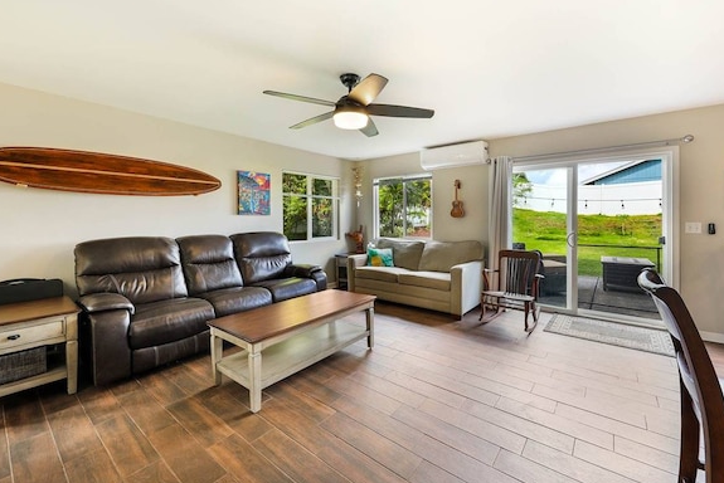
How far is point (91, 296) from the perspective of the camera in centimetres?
264

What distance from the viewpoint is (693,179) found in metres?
2.95

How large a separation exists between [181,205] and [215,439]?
9.24ft

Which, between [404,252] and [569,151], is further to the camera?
[404,252]

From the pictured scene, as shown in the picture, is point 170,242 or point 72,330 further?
point 170,242

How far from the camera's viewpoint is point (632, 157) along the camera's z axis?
10.7ft

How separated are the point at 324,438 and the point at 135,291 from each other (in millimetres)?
2390

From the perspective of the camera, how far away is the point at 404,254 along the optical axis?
4826 millimetres

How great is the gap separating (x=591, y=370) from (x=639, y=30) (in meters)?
2.43

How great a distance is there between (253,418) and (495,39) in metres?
2.85

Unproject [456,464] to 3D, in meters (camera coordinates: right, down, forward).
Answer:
(0.48, 1.12, 1.56)

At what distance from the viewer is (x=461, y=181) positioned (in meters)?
4.56

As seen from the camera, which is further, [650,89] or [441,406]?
[650,89]

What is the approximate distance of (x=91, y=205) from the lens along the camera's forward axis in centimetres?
317

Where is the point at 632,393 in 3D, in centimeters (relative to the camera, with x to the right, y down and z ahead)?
(190, 106, 209)

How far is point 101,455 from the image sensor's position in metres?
1.73

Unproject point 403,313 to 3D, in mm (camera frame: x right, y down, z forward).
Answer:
(561, 939, 4021)

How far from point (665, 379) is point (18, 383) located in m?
4.60

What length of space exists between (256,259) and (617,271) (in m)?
4.82

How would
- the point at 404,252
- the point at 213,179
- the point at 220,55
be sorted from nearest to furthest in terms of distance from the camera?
the point at 220,55, the point at 213,179, the point at 404,252

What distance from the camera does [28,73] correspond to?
252cm

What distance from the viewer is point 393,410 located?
2005 millimetres

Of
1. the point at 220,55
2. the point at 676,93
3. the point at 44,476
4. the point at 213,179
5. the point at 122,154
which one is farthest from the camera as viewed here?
the point at 213,179
